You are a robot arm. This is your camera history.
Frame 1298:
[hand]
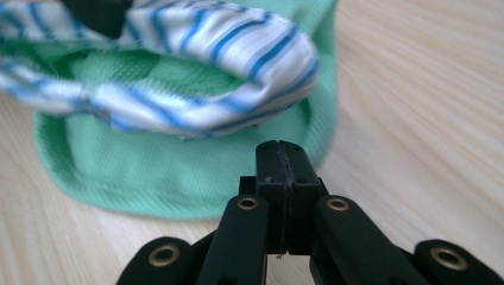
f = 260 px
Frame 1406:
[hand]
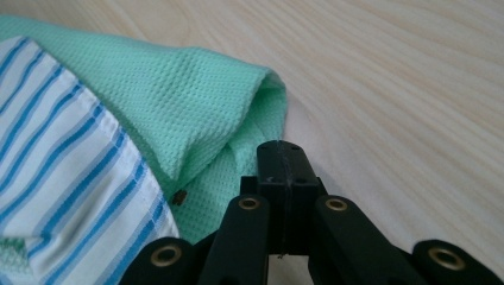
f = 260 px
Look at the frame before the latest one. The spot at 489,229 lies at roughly 11 centimetres from the camera.
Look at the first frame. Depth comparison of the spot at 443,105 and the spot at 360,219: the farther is the spot at 443,105.
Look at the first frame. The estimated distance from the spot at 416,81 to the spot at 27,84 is 19 centimetres.
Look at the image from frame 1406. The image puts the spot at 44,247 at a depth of 9 centimetres.
